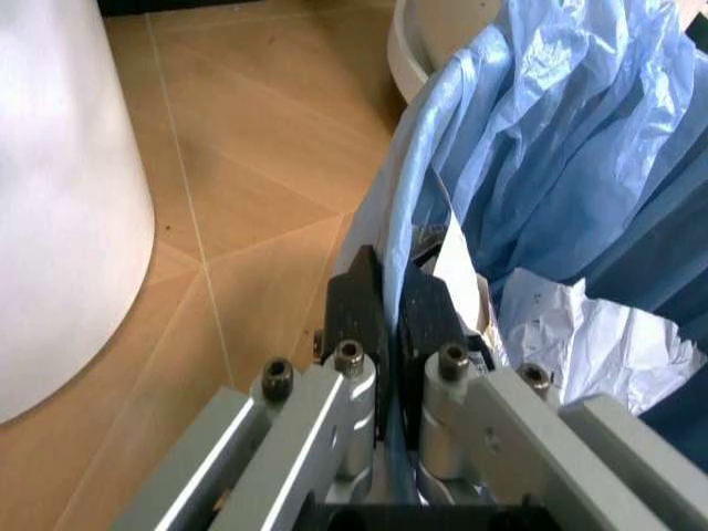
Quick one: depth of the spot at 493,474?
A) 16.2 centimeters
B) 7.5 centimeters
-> B
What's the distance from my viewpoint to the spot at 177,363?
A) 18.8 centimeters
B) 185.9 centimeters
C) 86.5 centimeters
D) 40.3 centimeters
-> D
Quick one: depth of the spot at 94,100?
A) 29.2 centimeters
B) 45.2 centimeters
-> A
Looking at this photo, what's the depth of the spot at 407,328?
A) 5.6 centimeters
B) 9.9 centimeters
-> B
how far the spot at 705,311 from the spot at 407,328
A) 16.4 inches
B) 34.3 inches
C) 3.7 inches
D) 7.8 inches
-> D
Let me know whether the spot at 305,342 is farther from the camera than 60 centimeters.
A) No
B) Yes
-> A
